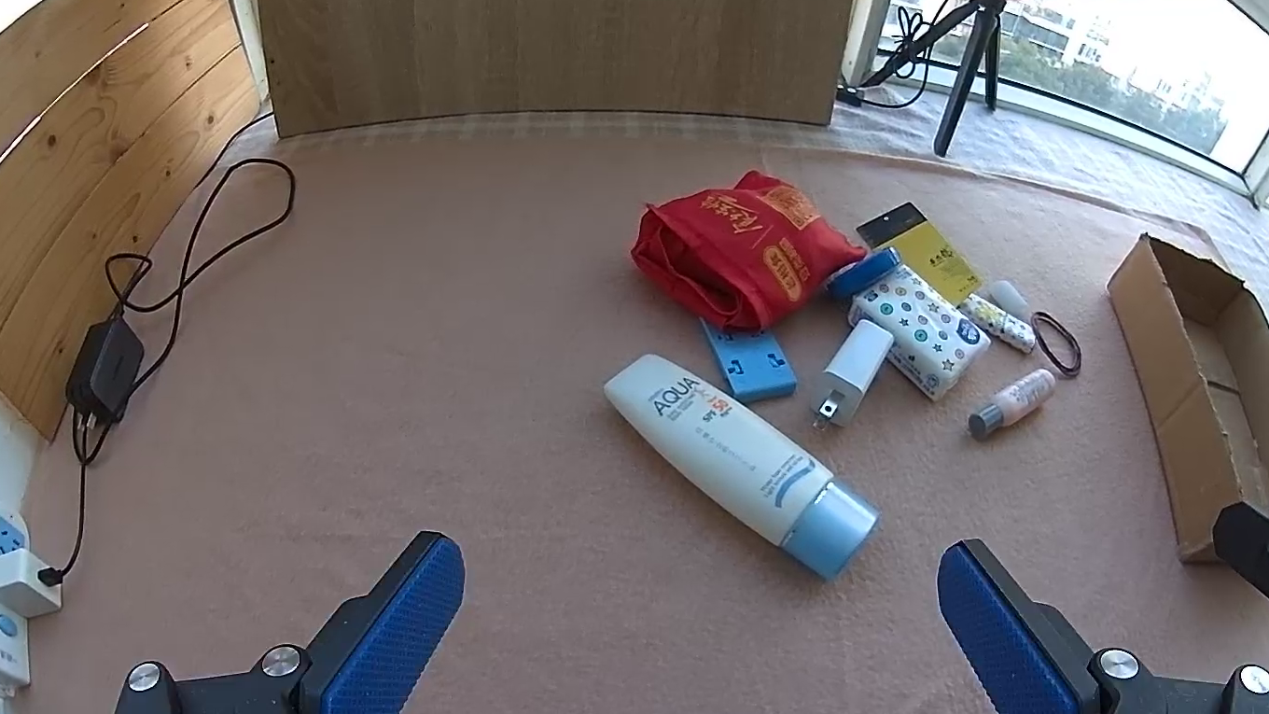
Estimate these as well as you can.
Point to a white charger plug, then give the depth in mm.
852,371, 281 millimeters
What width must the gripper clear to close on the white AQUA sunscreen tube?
Around 44 millimeters
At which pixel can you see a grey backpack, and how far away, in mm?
Not found
